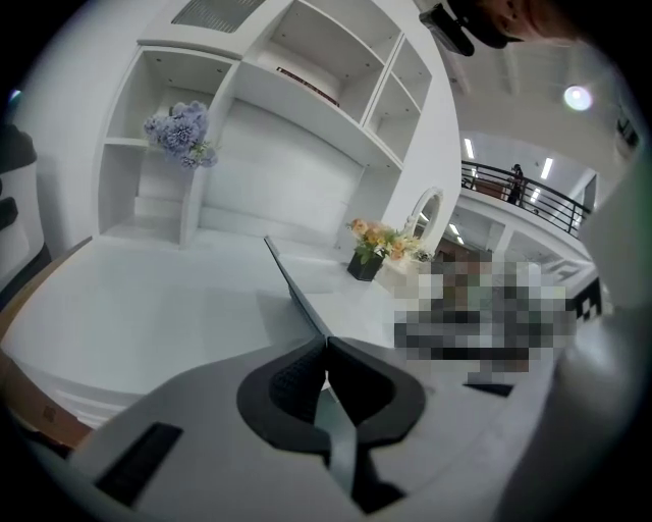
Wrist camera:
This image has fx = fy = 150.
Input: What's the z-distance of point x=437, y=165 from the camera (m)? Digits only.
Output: 1.145
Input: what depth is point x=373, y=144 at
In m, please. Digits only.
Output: 0.480
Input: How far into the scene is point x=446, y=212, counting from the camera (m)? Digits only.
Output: 1.661
